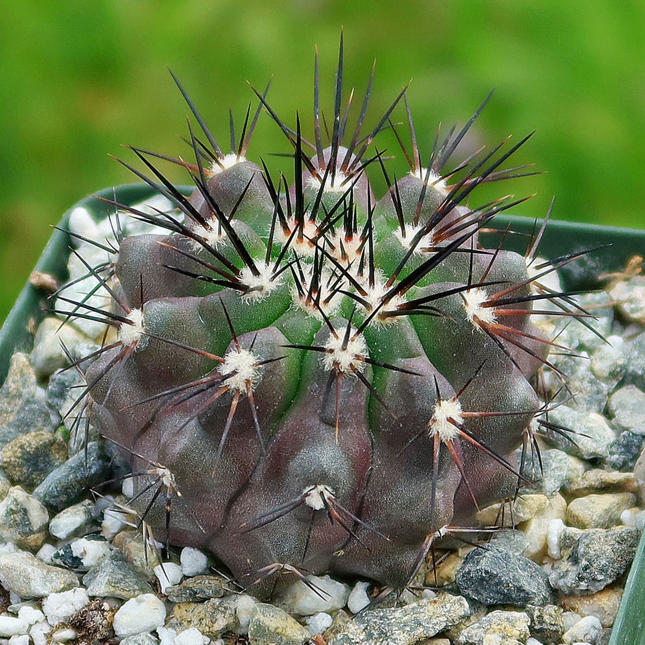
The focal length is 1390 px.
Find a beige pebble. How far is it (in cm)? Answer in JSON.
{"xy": [602, 483], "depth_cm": 17.6}
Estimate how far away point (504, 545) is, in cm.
16.6
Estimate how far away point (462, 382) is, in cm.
15.3
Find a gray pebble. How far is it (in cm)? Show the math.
Position in the image: (503, 579)
Edge pixels: (459, 569), (552, 591)
Size in the image = sqrt((552 - 459)^2 + (591 - 569)^2) = 96 px
Real size: about 1.1 cm
Depth = focal length * real size / size in the image = 1390 * 1.1 / 96 = 15.9 cm
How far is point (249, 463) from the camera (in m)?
0.149
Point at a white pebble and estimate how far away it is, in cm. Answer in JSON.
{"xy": [316, 597], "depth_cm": 15.9}
